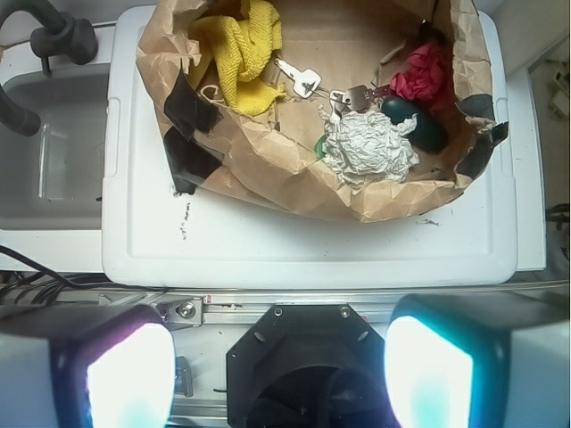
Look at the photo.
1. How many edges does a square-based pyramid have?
Eight edges
2. Is the point at 158,32 further away from the camera than the point at 410,23?
No.
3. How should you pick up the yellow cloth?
Pinch a raised fold of it and lift slowly, so that nothing else gets dragged along.
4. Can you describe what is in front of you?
I see an open brown paper bag with black tape on it, resting on a white plastic surface. Inside are a yellow cloth, some keys, a crumpled white ball, something crumpled and red, and a dark green object. There is a grey sink with a dark tap on the left, and parts of a gripper show along the bottom.
5. Would the keys at 303,79 be more than 0.42 m from the camera in this shot?
No.
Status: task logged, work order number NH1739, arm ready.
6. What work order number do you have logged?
NH1739
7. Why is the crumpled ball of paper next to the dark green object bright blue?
It isn't blue; the crumpled ball beside the dark green object is white.
